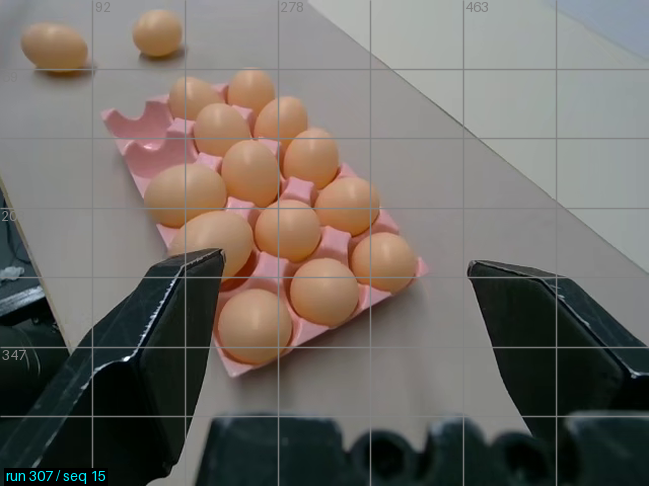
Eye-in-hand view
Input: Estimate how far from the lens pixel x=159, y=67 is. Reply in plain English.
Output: Somewhere near 39.9 centimeters.
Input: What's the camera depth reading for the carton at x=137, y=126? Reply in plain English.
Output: Depth: 30.8 centimeters.
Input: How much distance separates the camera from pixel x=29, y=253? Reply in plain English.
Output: Pixel x=29, y=253 sits about 25.1 centimeters away.
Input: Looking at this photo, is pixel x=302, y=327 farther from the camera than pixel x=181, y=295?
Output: Yes.
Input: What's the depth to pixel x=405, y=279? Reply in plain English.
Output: Somewhere near 23.7 centimeters.
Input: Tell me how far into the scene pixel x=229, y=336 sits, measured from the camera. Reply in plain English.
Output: Pixel x=229, y=336 sits about 20.0 centimeters away.
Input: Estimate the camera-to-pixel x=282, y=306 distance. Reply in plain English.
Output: Roughly 20.9 centimeters from the viewpoint.
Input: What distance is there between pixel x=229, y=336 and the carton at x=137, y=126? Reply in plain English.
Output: Roughly 20.0 centimeters.
